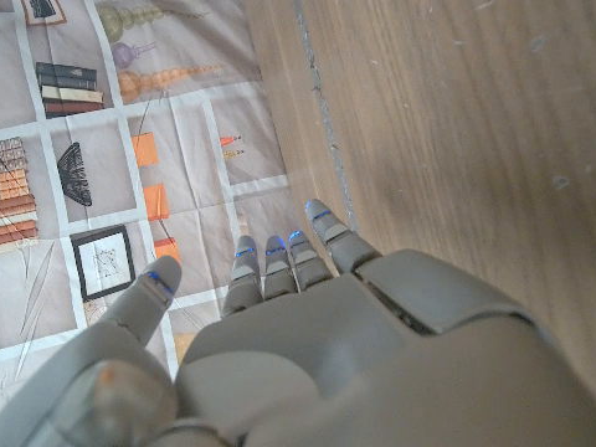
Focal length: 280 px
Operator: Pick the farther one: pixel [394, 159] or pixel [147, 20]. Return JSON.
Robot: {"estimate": "pixel [147, 20]"}
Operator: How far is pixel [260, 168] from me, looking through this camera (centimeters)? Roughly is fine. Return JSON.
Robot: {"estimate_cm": 53}
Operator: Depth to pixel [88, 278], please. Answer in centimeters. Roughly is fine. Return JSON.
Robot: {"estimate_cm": 45}
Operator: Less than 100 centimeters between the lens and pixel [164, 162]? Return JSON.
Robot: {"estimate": true}
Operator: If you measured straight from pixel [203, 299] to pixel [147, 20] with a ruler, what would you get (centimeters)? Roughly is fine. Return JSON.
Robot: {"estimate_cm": 49}
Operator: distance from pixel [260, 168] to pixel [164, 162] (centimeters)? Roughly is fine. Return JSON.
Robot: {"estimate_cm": 18}
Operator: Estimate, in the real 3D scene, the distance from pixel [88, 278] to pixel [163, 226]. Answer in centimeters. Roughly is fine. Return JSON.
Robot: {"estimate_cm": 15}
